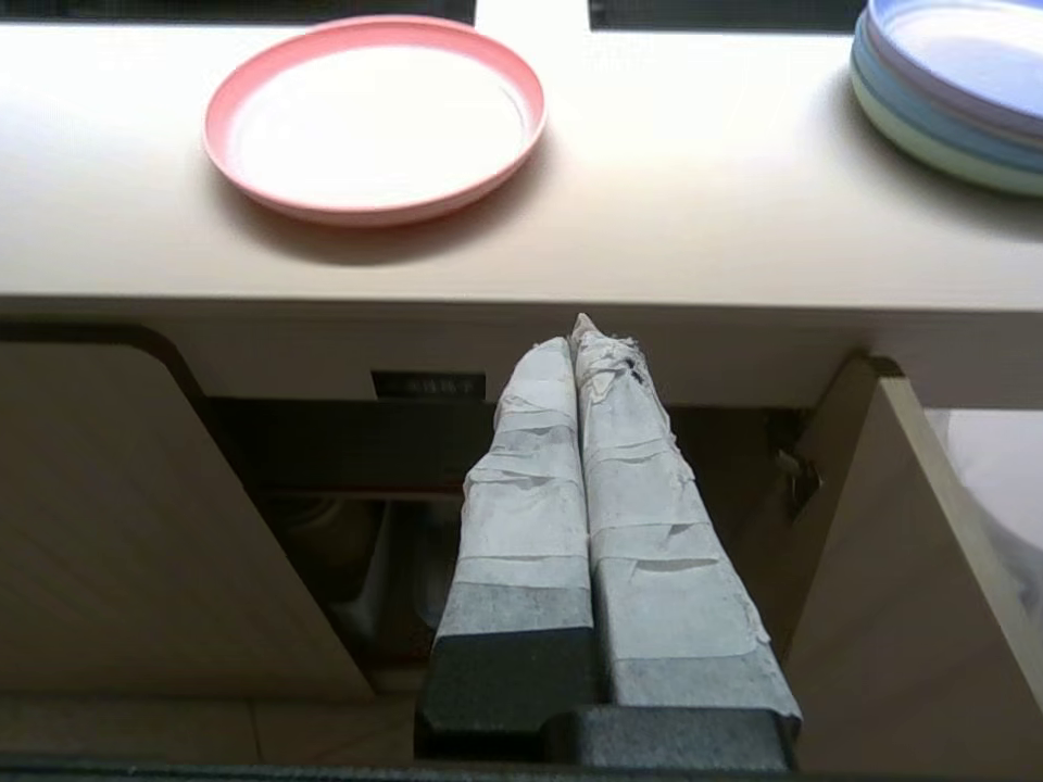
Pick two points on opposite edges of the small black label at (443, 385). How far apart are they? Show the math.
Real size ≈ 6.6 cm
Opposite edges: (374, 384), (484, 386)
Size in pixels = sqrt((484 - 374)^2 + (386 - 384)^2) = 110 px
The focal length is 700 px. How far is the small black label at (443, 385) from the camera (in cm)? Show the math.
Depth = focal length * real size / size in pixels = 700 * 6.6 / 110 = 42.0 cm
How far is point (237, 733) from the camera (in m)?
1.085
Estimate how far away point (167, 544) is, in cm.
58.7
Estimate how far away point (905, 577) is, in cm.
35.9
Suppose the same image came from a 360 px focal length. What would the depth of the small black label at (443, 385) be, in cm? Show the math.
Depth = focal length * real size / size in pixels = 360 * 6.6 / 110 = 21.6 cm
